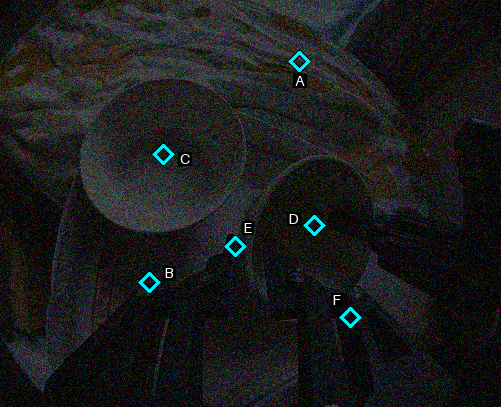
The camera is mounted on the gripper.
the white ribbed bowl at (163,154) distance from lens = 162 millimeters
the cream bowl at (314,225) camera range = 164 millimeters
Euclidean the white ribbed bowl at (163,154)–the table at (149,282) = 116 millimeters
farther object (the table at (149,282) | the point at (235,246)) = the table at (149,282)
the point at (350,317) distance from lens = 56 millimeters
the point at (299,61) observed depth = 567 millimeters
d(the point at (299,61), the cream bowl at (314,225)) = 654 millimeters
